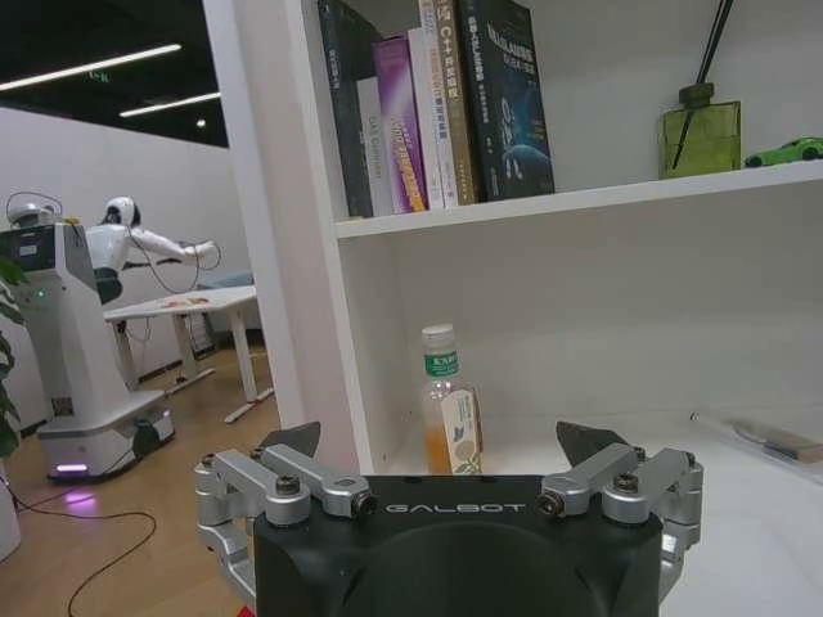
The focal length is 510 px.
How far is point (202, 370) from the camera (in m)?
4.55
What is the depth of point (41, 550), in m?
2.00
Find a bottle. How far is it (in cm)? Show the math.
Position in the image: (450, 401)
Opposite edges: (422, 402), (474, 397)
Size in pixels = √((474 - 422)² + (402 - 397)²) = 52 px
Actual size ≈ 6.5 cm
Distance = focal length × actual size / size in pixels = 510 × 6.5 / 52 = 63.8 cm
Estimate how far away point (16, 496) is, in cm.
246.8
